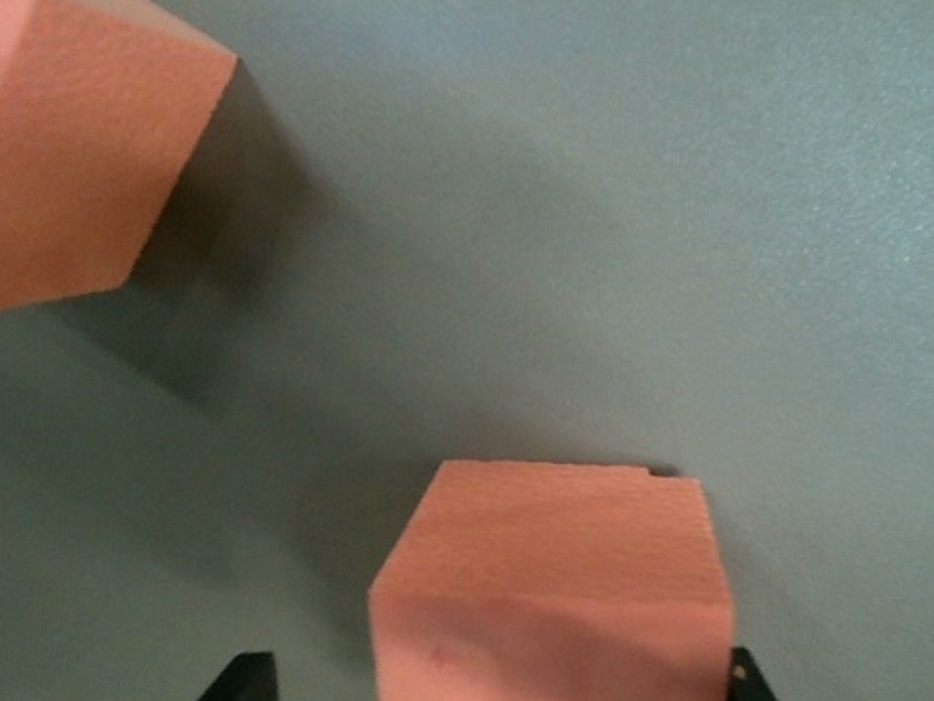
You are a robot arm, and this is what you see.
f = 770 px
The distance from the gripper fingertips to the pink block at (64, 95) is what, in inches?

5.2in.

